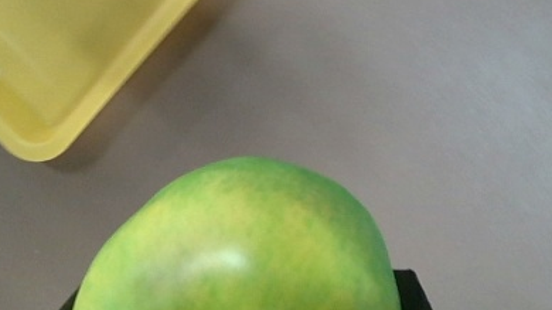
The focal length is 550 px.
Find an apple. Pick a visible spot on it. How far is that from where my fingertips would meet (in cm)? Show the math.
Where the fingertips would meet: pixel (251, 288), depth ≈ 16.4 cm
Apple: pixel (238, 305), depth ≈ 11.2 cm
Forward = object depth - fingertip depth = 11.2 - 16.4 = -5.2 cm
Right of the fingertips ≈ 0.1 cm
Down from the fingertips ≈ -1.5 cm
Distance = sqrt(forward^2 + right^2 + down^2) = sqrt((-5.2)^2 + 0.1^2 + (-1.5)^2) = 5.4 cm
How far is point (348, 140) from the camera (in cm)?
41.7
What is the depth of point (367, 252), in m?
0.12
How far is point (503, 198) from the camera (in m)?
0.40
